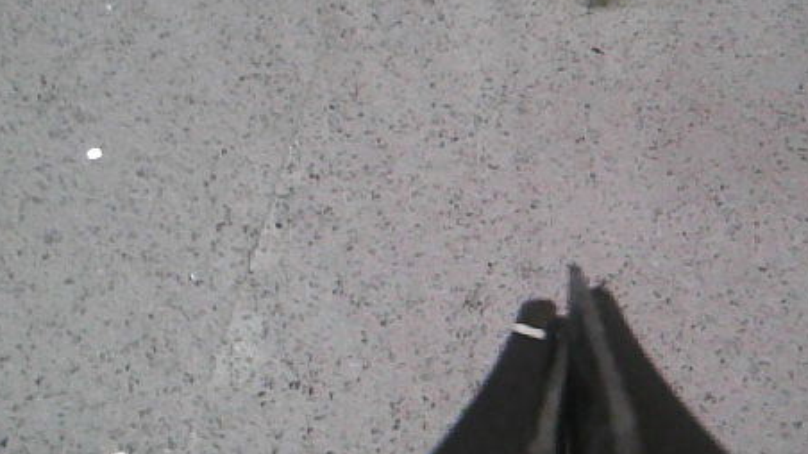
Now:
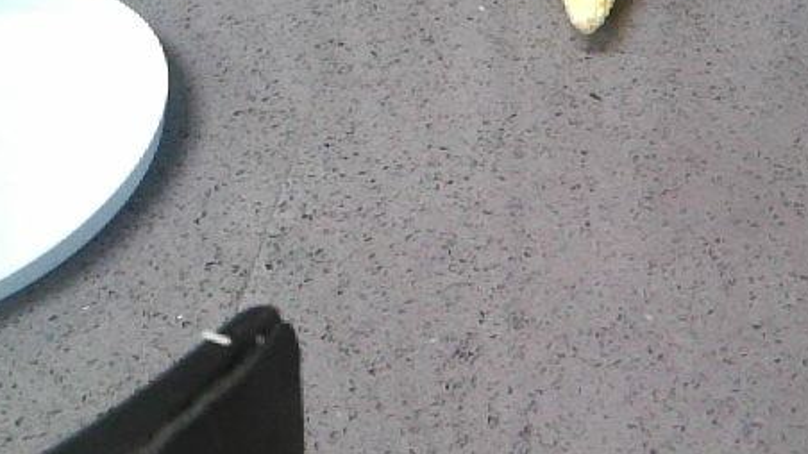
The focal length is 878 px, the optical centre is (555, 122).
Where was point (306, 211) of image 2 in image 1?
[313, 171]
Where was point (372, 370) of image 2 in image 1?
[383, 322]
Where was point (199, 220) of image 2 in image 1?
[208, 183]
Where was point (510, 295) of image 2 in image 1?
[517, 246]
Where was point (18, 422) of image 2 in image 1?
[39, 381]
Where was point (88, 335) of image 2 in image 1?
[103, 296]
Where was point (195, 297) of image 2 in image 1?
[207, 257]
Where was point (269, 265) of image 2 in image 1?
[278, 224]
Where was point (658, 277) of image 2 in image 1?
[664, 224]
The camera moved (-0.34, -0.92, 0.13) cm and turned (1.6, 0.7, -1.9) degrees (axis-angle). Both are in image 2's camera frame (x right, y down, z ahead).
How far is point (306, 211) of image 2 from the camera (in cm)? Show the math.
Same point in image 1: (313, 171)
Lens distortion: small
Without the rotation = (313, 171) rotated by (-1.6, -0.7, 1.9) degrees = (299, 188)
Parallax in y = 188 − 211 = -23 px
Pixels from centre = 188 − 122 = 66 px
Depth = (focal length × move down − pixels from centre × move ahead) / parallax = (878 × (-0.92) − 66 × 0.13) / (-23) = (-807.76 − 8.58) / (-23) = -816.34 / (-23) = 35.5 cm
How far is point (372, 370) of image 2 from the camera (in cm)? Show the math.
Same point in image 1: (383, 322)
Lens distortion: small
Without the rotation = (383, 322) rotated by (-1.6, -0.7, 1.9) degrees = (364, 342)
Parallax in y = 342 − 370 = -28 px
Pixels from centre = 342 − 122 = 220 px
Depth = (focal length × move down − pixels from centre × move ahead) / parallax = (878 × (-0.92) − 220 × 0.13) / (-28) = (-807.76 − 28.6) / (-28) = -836.36 / (-28) = 29.9 cm
